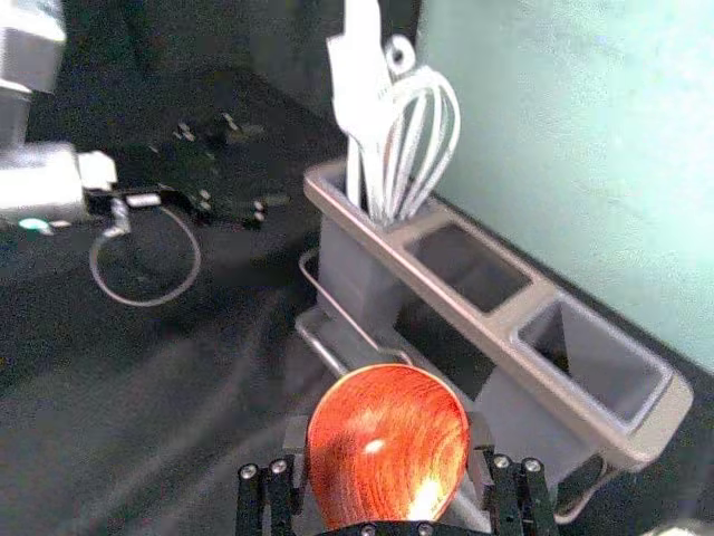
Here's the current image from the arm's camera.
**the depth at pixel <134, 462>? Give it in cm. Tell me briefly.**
Measured from the camera, pixel <134, 462> is 29.9 cm away.

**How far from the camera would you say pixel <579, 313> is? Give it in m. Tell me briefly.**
The estimated depth of pixel <579, 313> from the camera is 0.226 m.

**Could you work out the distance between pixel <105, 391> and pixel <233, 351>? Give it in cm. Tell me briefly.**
A string stretched from pixel <105, 391> to pixel <233, 351> would measure 9.9 cm.

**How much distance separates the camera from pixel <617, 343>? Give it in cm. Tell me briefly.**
From where the picture was taken, pixel <617, 343> is about 21.6 cm away.

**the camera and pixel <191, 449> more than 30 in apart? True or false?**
False.

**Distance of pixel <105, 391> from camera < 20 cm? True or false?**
False.

